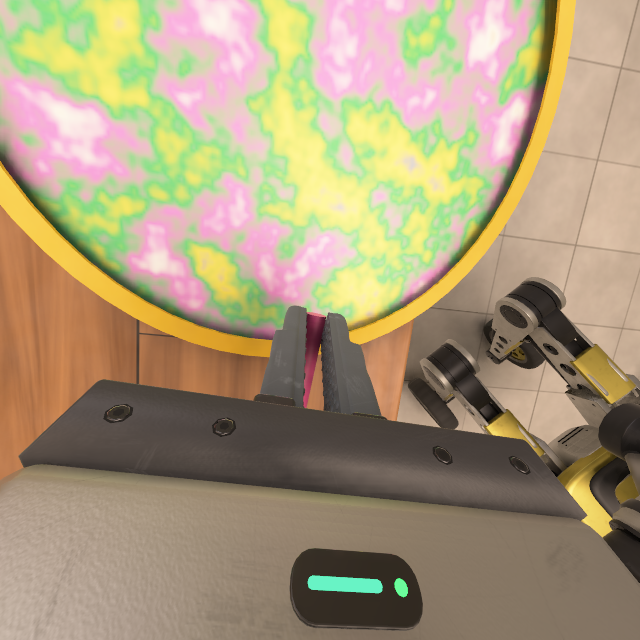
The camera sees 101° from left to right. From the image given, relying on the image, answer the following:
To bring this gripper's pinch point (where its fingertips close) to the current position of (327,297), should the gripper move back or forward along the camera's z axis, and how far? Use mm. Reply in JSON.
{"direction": "forward", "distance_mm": 60}

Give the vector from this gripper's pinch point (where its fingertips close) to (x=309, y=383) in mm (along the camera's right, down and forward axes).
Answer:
(-3, 34, 0)

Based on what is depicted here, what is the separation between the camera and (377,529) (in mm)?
44

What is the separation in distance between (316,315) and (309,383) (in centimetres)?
4.0

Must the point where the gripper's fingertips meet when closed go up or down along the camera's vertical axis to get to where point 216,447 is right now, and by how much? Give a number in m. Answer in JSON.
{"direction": "down", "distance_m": 0.022}

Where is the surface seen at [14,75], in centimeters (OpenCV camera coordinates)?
(-15.8, -12.7, 13.6)

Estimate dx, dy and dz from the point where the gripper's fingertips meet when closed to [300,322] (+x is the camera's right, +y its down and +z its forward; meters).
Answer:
(-0.006, -0.001, -0.022)

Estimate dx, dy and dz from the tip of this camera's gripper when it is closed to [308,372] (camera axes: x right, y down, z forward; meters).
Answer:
(-0.003, 0.027, -0.002)

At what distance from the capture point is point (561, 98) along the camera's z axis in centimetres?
92.0

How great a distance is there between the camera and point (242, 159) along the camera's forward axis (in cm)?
16.8

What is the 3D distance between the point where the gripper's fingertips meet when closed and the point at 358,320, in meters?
0.081

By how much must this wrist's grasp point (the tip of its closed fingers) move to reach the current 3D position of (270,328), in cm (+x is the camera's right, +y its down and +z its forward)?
(-3.7, 0.4, 6.1)

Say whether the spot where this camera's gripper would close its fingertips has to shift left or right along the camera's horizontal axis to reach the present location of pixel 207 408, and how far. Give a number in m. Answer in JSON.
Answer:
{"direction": "left", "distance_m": 0.022}

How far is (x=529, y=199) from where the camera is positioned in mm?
970

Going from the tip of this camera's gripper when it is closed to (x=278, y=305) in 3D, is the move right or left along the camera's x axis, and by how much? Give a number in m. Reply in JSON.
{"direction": "left", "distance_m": 0.029}

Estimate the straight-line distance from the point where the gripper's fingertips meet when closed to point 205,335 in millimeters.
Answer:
95

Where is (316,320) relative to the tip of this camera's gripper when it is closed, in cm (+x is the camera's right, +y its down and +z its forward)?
(0.2, -0.2, -0.8)

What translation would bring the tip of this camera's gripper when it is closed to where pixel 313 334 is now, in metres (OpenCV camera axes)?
(0.000, 0.005, -0.006)
